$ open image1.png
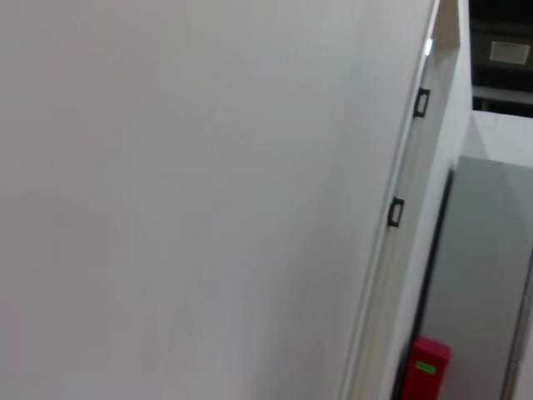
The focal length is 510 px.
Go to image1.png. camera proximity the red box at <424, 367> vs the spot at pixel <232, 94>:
The spot at pixel <232, 94>
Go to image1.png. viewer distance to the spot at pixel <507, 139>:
2.74 meters
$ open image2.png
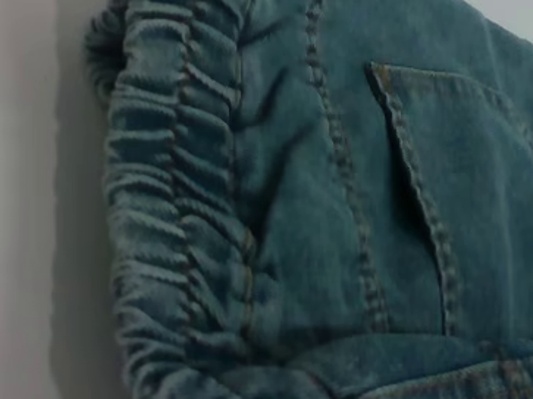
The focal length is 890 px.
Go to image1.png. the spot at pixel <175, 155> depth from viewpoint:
0.44 meters
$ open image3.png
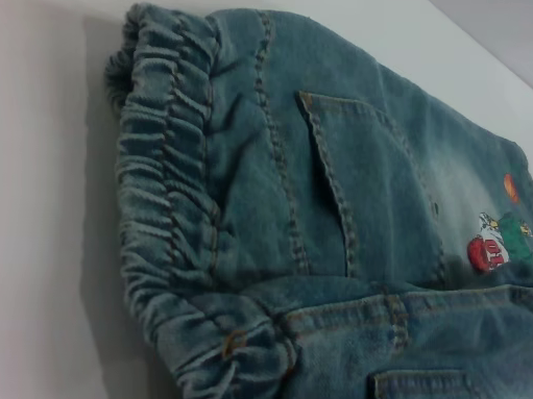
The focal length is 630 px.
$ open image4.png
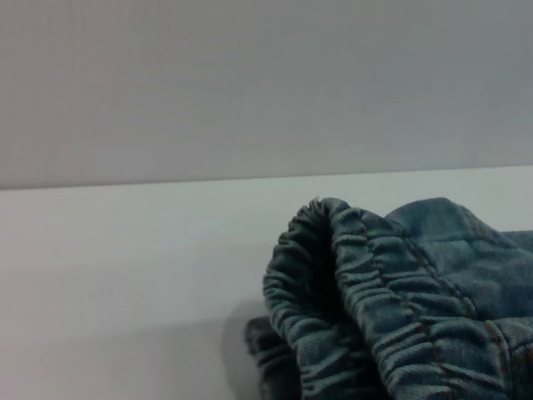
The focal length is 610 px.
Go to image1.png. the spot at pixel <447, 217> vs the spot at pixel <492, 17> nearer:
The spot at pixel <447, 217>
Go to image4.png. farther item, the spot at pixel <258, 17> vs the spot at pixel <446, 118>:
The spot at pixel <446, 118>
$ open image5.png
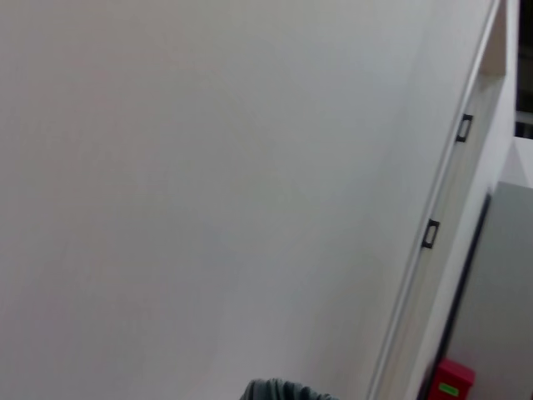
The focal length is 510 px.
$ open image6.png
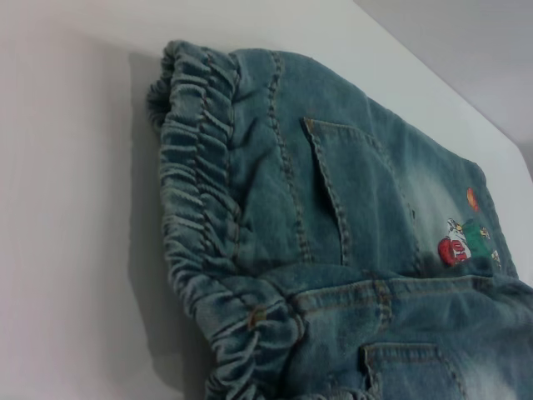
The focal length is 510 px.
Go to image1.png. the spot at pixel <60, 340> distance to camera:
0.36 meters
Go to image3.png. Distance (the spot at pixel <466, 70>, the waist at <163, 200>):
0.48 meters
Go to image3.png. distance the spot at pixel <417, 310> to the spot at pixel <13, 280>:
0.20 meters
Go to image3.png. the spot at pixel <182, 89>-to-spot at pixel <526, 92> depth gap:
0.55 meters
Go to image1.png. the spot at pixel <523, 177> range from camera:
2.67 meters
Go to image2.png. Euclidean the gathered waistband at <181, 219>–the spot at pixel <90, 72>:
0.05 meters
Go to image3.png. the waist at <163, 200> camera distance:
0.23 meters
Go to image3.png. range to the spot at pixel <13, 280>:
0.19 meters
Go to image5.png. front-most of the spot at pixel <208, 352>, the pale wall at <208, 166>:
The pale wall at <208, 166>
